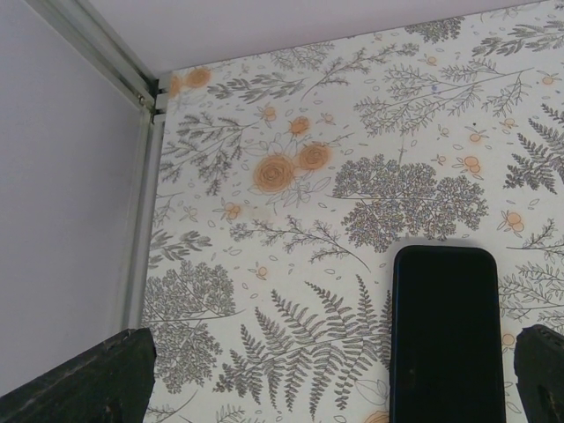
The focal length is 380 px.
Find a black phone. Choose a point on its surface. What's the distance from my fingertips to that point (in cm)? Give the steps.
Where the fingertips would meet: pixel (333, 348), depth: about 9.5 cm
Black phone: pixel (444, 366), depth: about 26.5 cm
Ahead = object depth - fingertip depth = 26.5 - 9.5 = 17.0 cm
Right of the fingertips: about 8.1 cm
Down from the fingertips: about 7.4 cm
Distance = sqrt(ahead^2 + right^2 + down^2) = sqrt(17.0^2 + 8.1^2 + 7.4^2) = 20.2 cm
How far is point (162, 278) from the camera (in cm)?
34.2
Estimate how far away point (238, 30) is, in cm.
40.5
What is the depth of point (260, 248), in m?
0.335
